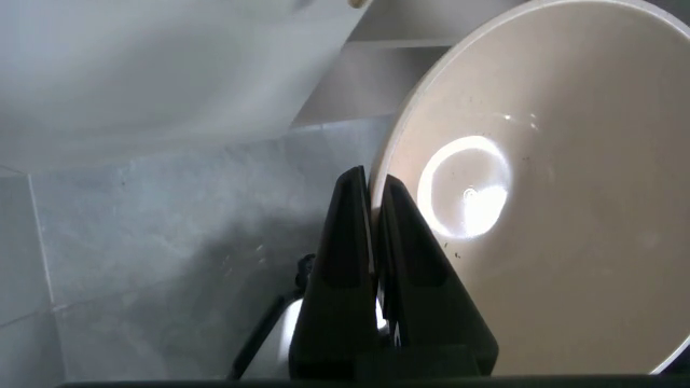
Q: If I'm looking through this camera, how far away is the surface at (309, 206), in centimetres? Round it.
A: Around 77cm
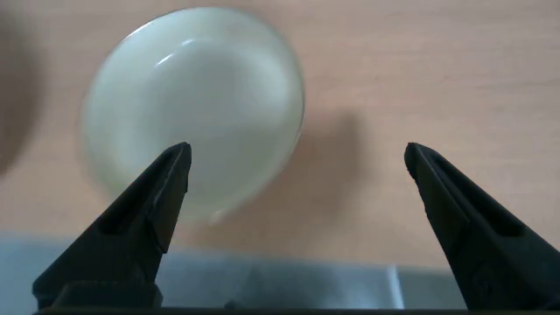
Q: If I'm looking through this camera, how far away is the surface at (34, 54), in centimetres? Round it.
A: Around 27cm
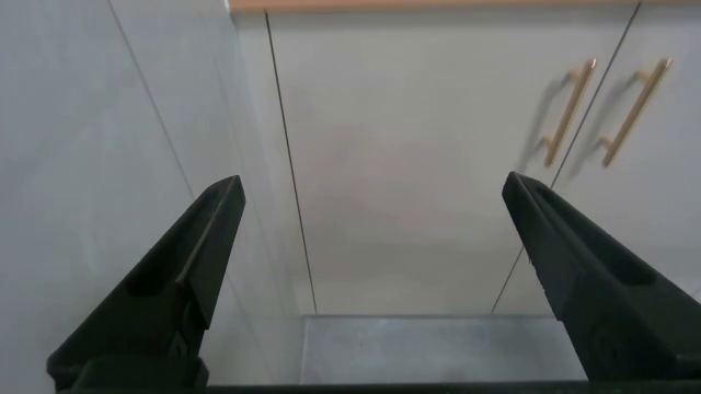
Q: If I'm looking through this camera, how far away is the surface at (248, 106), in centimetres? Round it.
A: Around 40cm
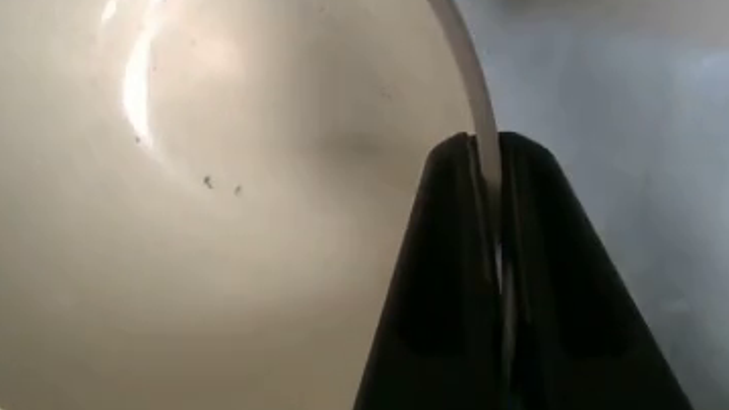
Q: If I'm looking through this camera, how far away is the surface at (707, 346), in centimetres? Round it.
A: Around 58cm
